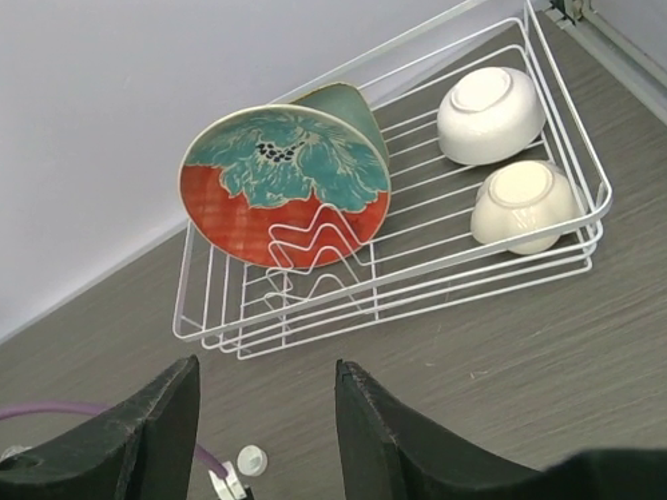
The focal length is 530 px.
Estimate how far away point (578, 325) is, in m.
0.440
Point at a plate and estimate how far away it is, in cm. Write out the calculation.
Pixel: (261, 175)
Opposite edges: (179, 185), (389, 185)
Size in the image = 389 − 179 = 210 px
Actual size ≈ 21.2 cm
Depth = focal length × actual size / size in the image = 530 × 21.2 / 210 = 53.5 cm
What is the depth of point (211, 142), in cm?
49.8
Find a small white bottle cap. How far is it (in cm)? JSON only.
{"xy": [251, 463], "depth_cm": 54.4}
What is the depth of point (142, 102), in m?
0.691
